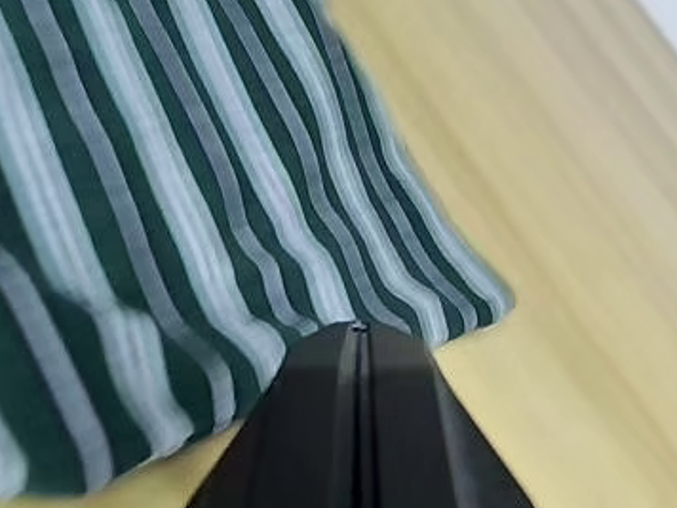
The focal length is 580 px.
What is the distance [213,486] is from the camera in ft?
0.202

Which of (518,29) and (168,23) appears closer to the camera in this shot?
(168,23)

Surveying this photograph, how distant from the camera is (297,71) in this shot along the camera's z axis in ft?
0.726

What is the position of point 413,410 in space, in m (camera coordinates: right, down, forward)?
(0.009, 0.018, 0.067)

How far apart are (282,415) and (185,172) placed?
0.389ft

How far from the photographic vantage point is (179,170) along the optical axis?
17.0cm

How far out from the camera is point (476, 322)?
0.211 metres

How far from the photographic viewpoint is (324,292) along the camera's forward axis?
0.584 ft

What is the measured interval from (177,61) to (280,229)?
6.4 centimetres

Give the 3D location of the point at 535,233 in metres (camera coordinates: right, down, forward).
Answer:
(0.091, -0.010, 0.263)

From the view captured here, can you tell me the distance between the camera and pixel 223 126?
18.9 cm

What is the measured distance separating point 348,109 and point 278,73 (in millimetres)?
30

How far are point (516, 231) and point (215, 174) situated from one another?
141mm

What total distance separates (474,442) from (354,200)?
0.490 feet

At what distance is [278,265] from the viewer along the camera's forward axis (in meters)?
0.174

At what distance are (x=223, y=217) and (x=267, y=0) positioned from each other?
10.6 centimetres

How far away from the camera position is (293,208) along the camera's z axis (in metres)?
0.190

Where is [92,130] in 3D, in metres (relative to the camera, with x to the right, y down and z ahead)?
(-0.066, -0.033, 0.160)

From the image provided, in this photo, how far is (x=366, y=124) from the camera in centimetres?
22.9
